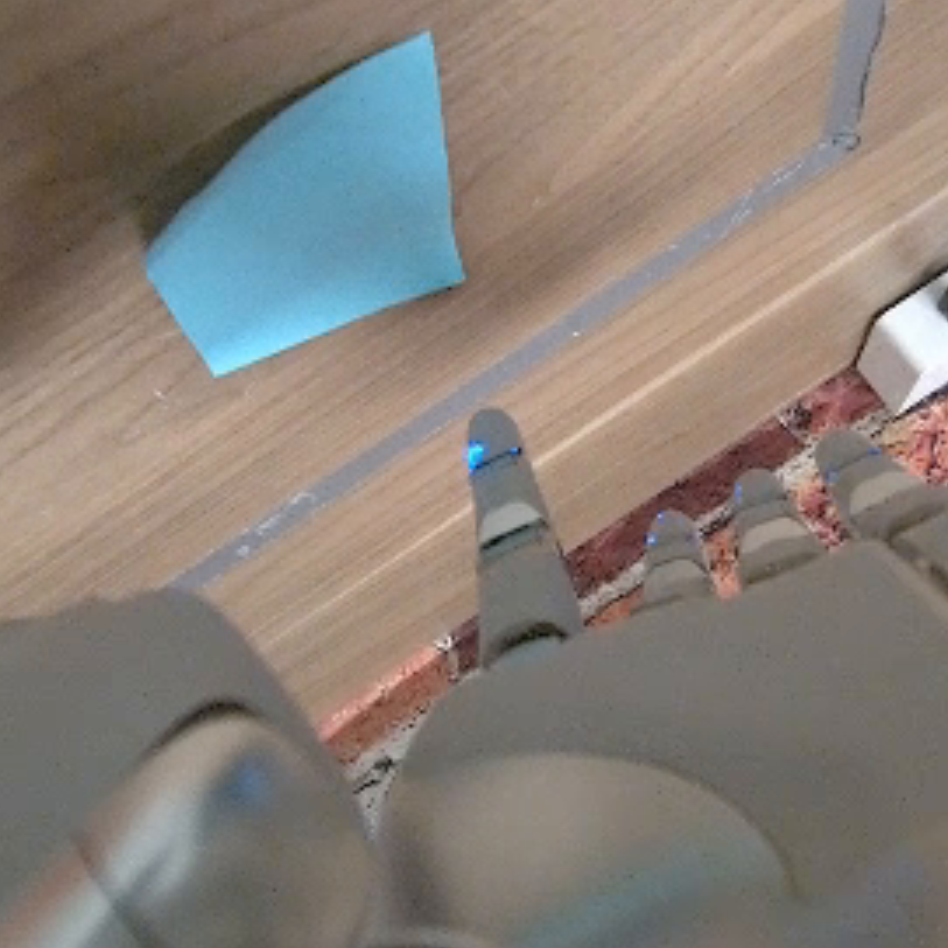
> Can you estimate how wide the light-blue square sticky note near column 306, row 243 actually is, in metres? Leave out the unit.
0.078
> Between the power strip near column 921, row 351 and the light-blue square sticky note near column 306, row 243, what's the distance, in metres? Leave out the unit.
0.433
